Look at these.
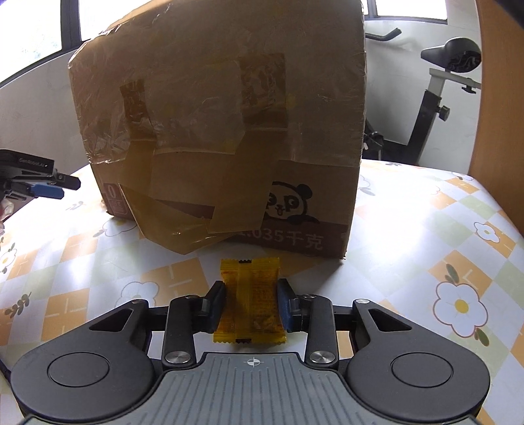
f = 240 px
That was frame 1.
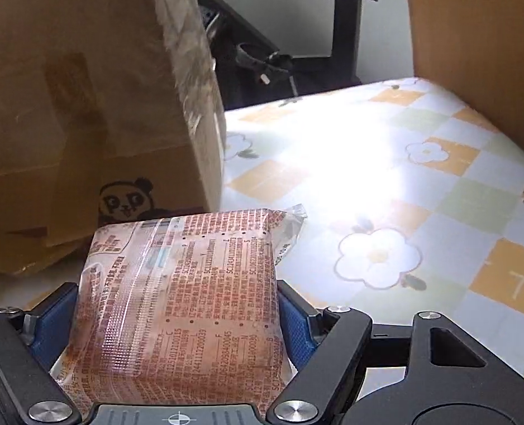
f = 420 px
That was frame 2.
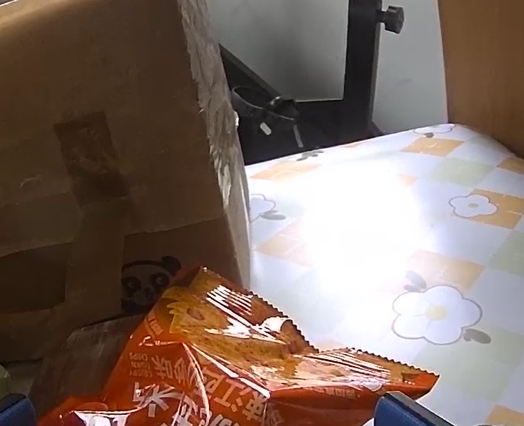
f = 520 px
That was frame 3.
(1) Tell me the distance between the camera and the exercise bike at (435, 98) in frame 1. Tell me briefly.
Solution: Roughly 541 mm from the viewpoint.
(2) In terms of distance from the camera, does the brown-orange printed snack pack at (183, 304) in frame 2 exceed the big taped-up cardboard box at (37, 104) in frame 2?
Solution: Nope.
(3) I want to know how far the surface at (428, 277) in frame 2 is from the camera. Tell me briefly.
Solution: 235 mm or so.
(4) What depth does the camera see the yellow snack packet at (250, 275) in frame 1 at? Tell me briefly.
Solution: Estimated at 126 mm.
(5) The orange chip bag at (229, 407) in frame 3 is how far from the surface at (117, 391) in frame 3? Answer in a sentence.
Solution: The distance is about 67 mm.
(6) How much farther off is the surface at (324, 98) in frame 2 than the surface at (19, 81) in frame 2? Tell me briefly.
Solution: Approximately 282 mm.
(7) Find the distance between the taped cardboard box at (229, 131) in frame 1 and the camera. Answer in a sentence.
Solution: The depth is 150 mm.
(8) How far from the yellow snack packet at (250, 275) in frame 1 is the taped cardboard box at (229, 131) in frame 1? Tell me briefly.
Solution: Somewhere around 92 mm.
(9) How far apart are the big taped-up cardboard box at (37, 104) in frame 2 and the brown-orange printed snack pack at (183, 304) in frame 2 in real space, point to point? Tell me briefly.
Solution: 172 mm
